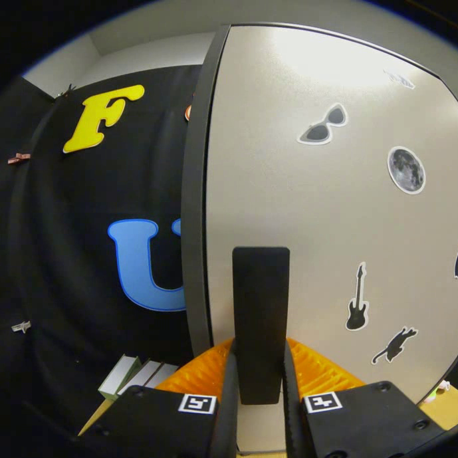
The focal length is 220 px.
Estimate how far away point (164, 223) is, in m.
0.588
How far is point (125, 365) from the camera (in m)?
0.324
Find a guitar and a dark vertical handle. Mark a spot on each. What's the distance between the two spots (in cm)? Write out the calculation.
Guitar: at (357, 321), depth ≈ 16.7 cm
Dark vertical handle: at (259, 263), depth ≈ 10.6 cm
Difference in the image plane ≈ 10.7 cm
Depth difference = 16.7 − 10.6 = 6.1 cm
Total distance = √(difference in the image plane² + depth difference²) = √(10.7² + 6.1²) = 12.3 cm
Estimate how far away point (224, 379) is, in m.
0.086
